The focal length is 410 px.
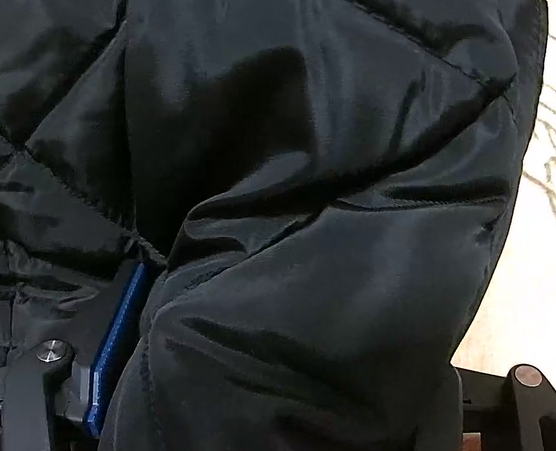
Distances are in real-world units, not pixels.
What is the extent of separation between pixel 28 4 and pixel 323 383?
14.3 cm

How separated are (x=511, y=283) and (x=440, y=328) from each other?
0.415 feet

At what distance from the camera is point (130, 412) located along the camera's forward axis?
6.7 cm

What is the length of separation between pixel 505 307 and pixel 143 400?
16.2 cm

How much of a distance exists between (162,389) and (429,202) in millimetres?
64

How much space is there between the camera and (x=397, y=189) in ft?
0.27

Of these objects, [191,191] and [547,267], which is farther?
[547,267]

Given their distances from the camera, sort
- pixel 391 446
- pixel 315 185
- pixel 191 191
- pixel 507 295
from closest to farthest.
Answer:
pixel 391 446 < pixel 315 185 < pixel 191 191 < pixel 507 295

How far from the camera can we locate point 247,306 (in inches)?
2.84

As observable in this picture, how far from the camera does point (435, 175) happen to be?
0.08m

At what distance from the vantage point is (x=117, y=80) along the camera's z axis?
11.4 centimetres

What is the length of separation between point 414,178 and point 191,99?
6.1 centimetres

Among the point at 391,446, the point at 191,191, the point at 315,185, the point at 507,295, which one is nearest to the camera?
the point at 391,446

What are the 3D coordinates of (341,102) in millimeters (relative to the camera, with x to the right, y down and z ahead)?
(15, -27, 88)

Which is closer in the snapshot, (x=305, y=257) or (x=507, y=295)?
(x=305, y=257)

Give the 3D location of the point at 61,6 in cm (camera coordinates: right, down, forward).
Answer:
(-7.1, -7.2, 10.8)

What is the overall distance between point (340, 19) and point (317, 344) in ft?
0.24

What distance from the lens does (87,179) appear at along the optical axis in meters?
0.12

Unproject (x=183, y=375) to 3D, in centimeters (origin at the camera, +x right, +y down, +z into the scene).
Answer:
(-1.6, 2.7, 6.8)

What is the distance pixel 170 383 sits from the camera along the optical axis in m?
0.07

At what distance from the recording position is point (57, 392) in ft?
0.22

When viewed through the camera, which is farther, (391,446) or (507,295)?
(507,295)

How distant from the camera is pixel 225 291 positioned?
7.5 centimetres
